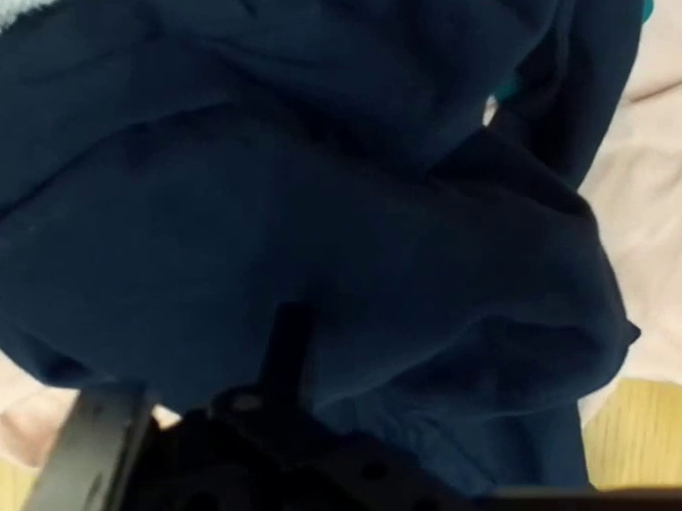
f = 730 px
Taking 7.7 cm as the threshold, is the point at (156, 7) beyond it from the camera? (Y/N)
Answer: Y.
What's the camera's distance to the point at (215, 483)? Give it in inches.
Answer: Its depth is about 4.2 in.
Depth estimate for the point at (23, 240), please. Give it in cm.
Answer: 18.6 cm or so.
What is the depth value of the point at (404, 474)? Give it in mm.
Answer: Depth: 92 mm.
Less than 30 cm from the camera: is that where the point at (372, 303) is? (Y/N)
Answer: Y.
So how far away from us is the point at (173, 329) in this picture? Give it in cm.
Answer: Its depth is about 19.1 cm.
